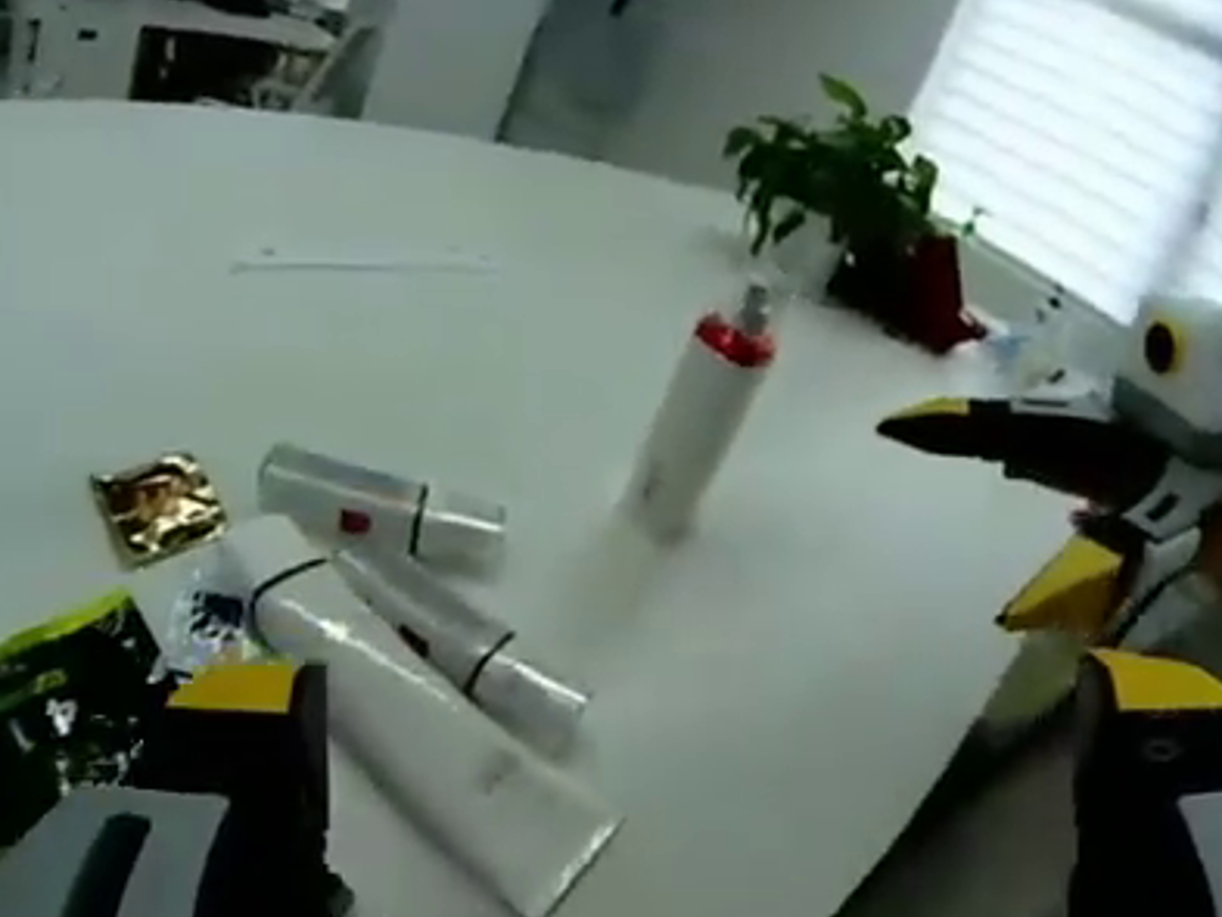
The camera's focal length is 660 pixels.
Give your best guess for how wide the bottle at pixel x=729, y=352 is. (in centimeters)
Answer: 4.4
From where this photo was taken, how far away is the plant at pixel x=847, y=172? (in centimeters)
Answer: 99.5
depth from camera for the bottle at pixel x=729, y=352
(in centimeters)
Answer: 34.2
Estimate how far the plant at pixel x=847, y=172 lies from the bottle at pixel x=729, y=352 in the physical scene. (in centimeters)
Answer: 75.0
